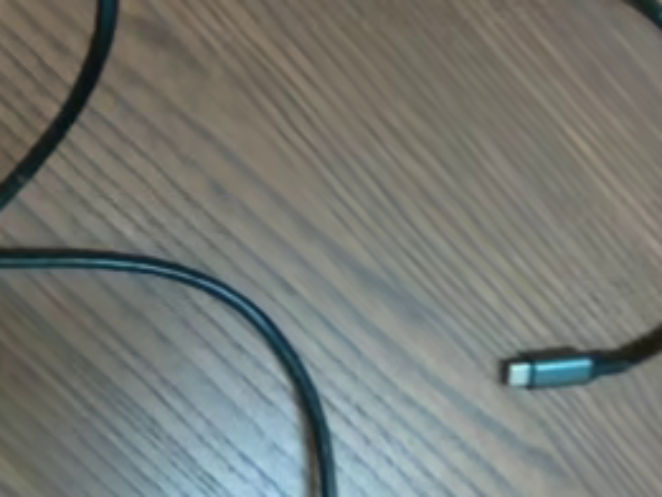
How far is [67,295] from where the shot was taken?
0.736 ft

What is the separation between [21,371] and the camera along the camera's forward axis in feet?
0.71

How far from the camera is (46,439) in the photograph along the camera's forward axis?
8.53 inches

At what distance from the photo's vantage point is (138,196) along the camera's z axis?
0.775 ft

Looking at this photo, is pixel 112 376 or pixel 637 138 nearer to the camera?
pixel 112 376

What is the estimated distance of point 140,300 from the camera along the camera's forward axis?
232 millimetres

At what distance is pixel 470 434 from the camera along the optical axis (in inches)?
10.49

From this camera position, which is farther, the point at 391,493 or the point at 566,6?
the point at 566,6

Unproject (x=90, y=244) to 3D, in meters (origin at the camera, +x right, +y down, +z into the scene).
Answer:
(-0.069, -0.001, 0.229)

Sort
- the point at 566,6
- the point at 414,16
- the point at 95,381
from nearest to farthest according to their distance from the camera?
the point at 95,381, the point at 414,16, the point at 566,6

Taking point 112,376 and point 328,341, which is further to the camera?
point 328,341

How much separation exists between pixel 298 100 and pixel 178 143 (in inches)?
1.60

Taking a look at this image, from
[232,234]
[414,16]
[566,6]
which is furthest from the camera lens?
[566,6]

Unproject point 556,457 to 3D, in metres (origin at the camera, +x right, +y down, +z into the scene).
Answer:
(0.074, 0.070, 0.278)

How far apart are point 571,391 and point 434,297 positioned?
60mm

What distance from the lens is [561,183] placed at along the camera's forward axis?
0.960 feet

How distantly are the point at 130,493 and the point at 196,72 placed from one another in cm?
12.5

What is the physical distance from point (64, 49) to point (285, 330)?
0.340 ft

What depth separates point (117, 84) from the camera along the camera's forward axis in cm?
23.8

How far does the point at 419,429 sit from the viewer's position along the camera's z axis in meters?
0.26

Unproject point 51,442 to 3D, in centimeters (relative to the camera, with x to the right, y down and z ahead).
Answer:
(-7.7, 5.3, 21.7)

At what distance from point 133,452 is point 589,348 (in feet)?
0.52

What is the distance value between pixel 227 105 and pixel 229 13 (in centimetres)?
2.8
